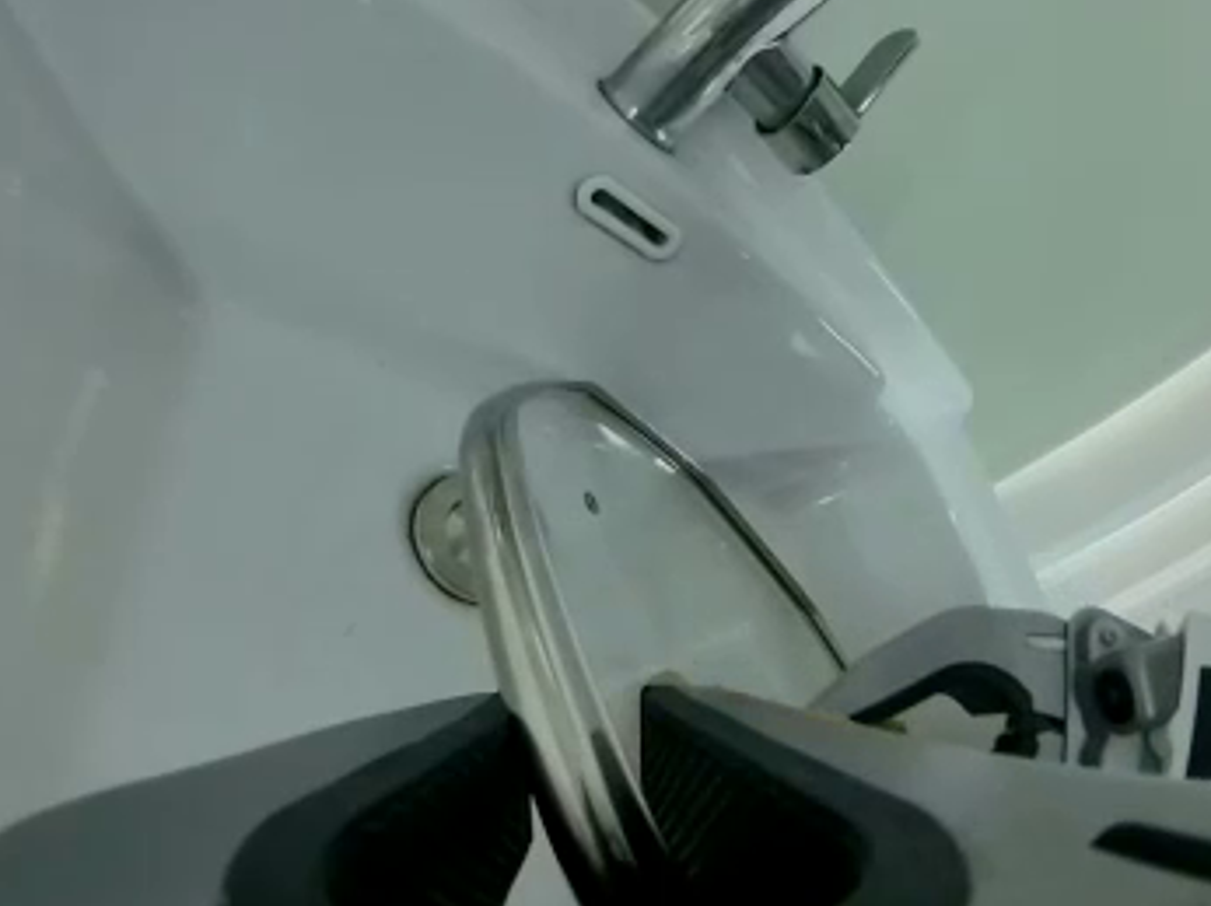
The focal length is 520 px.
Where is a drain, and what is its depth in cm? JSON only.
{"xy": [435, 519], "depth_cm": 22.0}
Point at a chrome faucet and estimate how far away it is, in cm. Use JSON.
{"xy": [726, 40], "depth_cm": 19.2}
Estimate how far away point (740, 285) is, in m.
0.252
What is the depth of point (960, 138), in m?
0.417
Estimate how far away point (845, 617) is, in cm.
34.2
